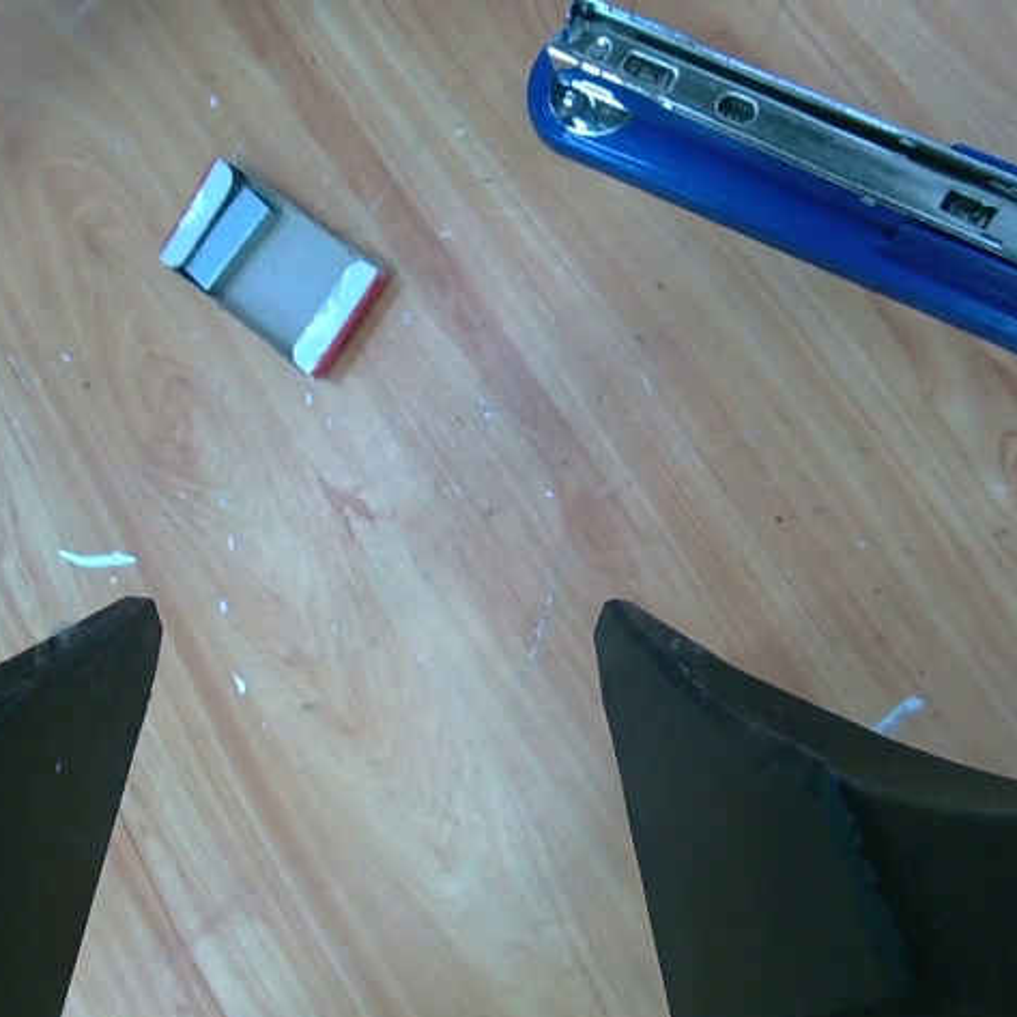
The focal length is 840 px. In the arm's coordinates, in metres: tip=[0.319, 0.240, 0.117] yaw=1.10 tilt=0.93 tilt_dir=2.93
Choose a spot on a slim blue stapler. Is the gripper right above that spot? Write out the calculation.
Slim blue stapler: at (987, 246)
Where the gripper would land: (505, 583)
Gap right in the image ≈ 0.115 m
Gap up in the image ≈ 0.078 m
Image right, in the arm's axes = (cos(yaw), sin(yaw)) = (cos(1.10), sin(1.10)) = (0.454, 0.891)
Image up, in the arm's axes = (-sin(yaw), cos(yaw)) = (-0.891, 0.454)
Move = gap right × image right + gap up × image up = 0.115 × (0.454, 0.891) + 0.078 × (-0.891, 0.454) = (-0.017, 0.138) m
Target = tip + move = (0.319, 0.240) + (-0.017, 0.138) = (0.302, 0.378) m
Distance to move = √((-0.017)² + 0.138²) = 0.139 m
Lined up (within 0.02 m)? 0.139 ≥ 0.02, so no
